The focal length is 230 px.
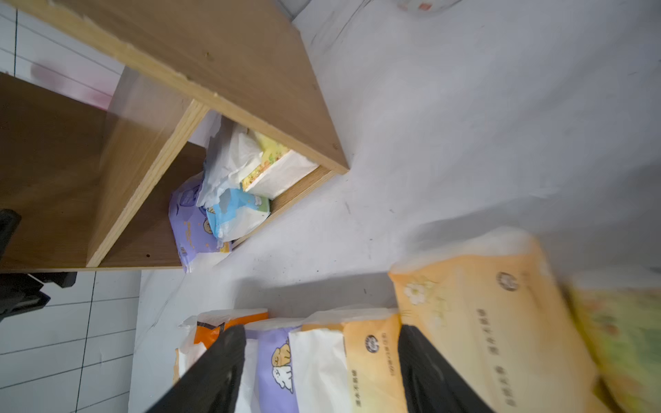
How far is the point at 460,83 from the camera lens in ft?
0.572

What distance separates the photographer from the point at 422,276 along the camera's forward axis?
14.9cm

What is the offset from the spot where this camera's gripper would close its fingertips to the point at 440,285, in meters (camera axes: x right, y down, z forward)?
(0.070, -0.006, 0.046)

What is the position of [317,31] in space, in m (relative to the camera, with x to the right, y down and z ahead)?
(-0.008, -0.214, 0.304)

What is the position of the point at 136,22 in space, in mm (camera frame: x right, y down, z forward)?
(-96, -88, 119)

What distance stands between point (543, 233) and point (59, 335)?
94.2cm

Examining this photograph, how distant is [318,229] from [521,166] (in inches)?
6.75

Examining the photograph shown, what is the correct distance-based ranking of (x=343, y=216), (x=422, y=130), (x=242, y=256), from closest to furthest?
(x=422, y=130), (x=343, y=216), (x=242, y=256)

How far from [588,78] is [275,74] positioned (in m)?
0.223

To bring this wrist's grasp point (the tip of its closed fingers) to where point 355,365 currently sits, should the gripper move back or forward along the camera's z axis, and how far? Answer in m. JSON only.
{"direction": "forward", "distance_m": 0.066}

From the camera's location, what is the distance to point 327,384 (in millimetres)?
171

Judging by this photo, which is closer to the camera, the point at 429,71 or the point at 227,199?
the point at 429,71

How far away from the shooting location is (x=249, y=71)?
177mm

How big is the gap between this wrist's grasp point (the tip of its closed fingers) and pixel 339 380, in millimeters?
98

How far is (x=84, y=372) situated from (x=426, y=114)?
0.928 m

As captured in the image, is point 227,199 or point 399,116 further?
point 227,199

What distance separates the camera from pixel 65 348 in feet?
1.876

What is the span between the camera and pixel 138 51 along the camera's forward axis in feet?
0.372

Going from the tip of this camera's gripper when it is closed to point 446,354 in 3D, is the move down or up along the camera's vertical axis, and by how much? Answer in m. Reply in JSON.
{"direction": "down", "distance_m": 0.027}

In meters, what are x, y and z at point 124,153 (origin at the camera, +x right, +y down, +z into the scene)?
(-0.212, -0.052, 0.246)

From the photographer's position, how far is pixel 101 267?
0.283 meters

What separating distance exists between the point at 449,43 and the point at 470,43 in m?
0.015

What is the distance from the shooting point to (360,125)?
0.230 metres

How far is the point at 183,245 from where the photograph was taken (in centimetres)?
29.8

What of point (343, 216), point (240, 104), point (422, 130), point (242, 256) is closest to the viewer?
point (240, 104)

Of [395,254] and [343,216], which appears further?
[343,216]

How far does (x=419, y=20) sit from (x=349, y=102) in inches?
3.41
